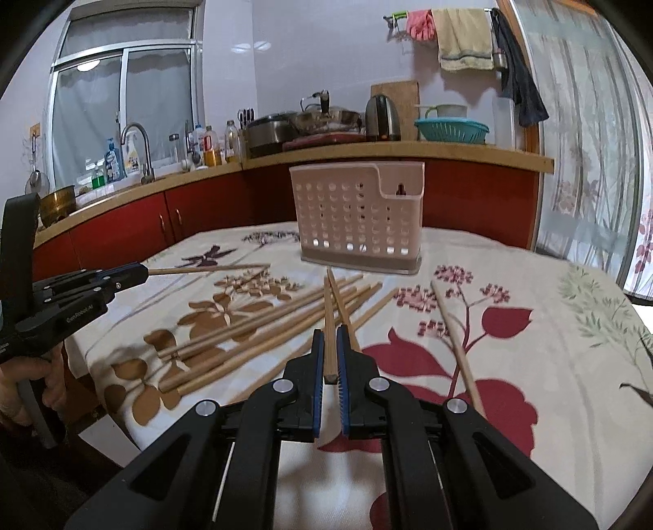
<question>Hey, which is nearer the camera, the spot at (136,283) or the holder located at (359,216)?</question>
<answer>That's the spot at (136,283).</answer>
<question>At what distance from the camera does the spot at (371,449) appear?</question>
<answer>12.9cm.</answer>
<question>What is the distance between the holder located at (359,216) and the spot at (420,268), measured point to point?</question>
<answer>11.5cm</answer>
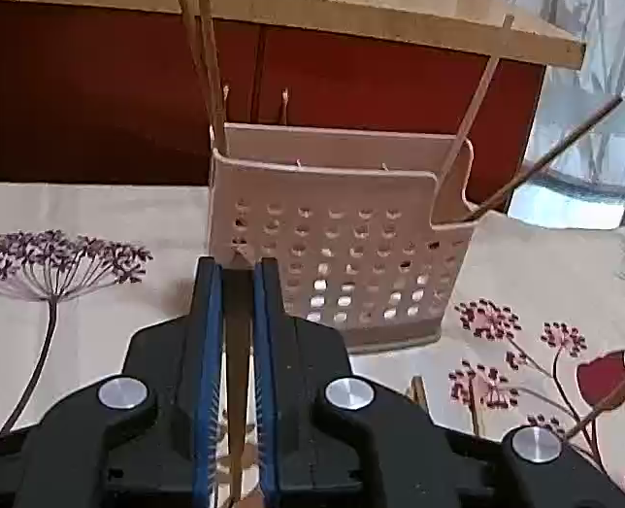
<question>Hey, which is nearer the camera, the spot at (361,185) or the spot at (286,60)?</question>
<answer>That's the spot at (361,185).</answer>
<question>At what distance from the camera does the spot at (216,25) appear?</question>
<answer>66.5cm.</answer>
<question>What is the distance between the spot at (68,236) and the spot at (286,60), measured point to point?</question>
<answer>34.5cm</answer>
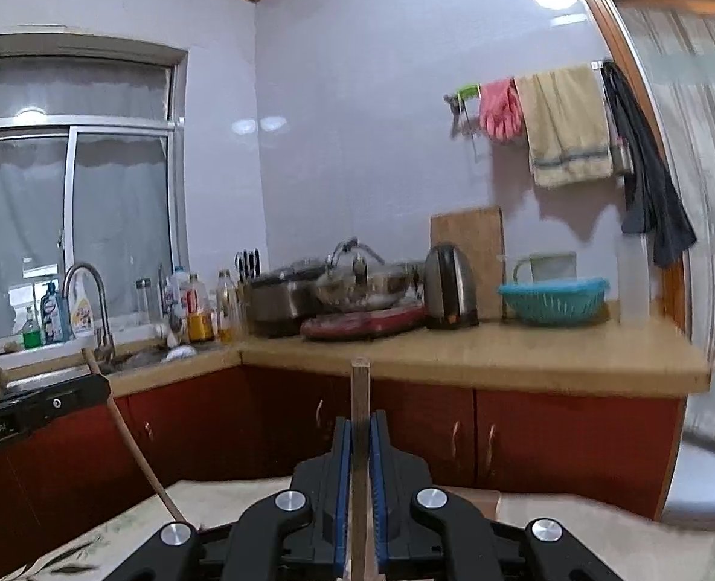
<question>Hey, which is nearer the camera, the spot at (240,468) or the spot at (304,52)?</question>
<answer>That's the spot at (240,468).</answer>
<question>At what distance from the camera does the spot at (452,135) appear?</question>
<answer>117.7cm.</answer>
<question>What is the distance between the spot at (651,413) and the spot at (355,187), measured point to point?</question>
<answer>129.7cm</answer>
